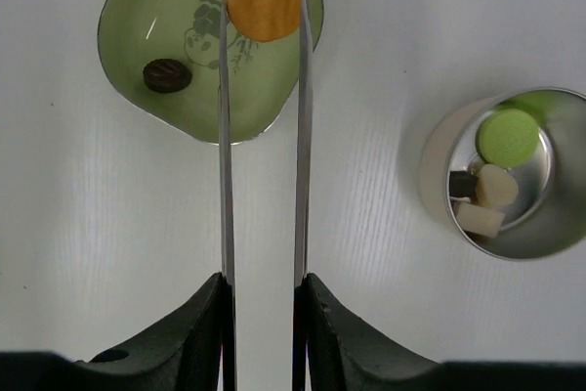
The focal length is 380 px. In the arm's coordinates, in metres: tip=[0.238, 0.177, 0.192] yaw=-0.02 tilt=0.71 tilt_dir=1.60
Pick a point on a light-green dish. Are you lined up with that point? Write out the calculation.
Light-green dish: pixel (148, 24)
Going straight down, the gripper lands at: (276, 214)
Gap right in the picture ≈ -0.098 m
Gap up in the picture ≈ 0.148 m
Picture right, in the arm's axes = (cos(yaw), sin(yaw)) = (cos(-0.02), sin(-0.02)) = (1.000, -0.020)
Picture up, in the arm's axes = (-sin(yaw), cos(yaw)) = (0.020, 1.000)
Move = gap right × picture right + gap up × picture up = -0.098 × (1.000, -0.020) + 0.148 × (0.020, 1.000) = (-0.095, 0.150) m
Target = tip + move = (0.238, 0.177) + (-0.095, 0.150) = (0.143, 0.327) m
Distance to move = √((-0.095)² + 0.150²) = 0.178 m
Lined up (within 0.02 m)? 0.178 ≥ 0.02, so no
